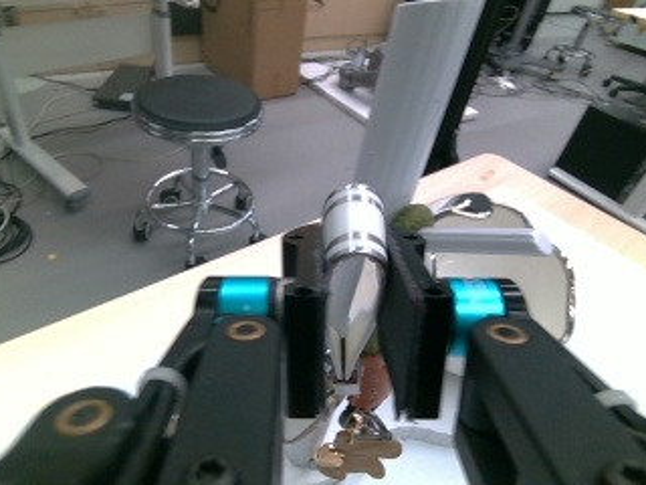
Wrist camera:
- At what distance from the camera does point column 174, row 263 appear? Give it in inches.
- roughly 47.4 inches
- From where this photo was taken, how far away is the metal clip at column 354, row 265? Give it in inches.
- roughly 3.5 inches
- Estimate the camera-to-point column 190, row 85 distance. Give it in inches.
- roughly 45.0 inches
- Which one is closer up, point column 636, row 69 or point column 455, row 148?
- point column 455, row 148
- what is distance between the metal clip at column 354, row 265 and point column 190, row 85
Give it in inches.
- roughly 46.8 inches
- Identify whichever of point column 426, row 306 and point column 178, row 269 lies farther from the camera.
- point column 178, row 269
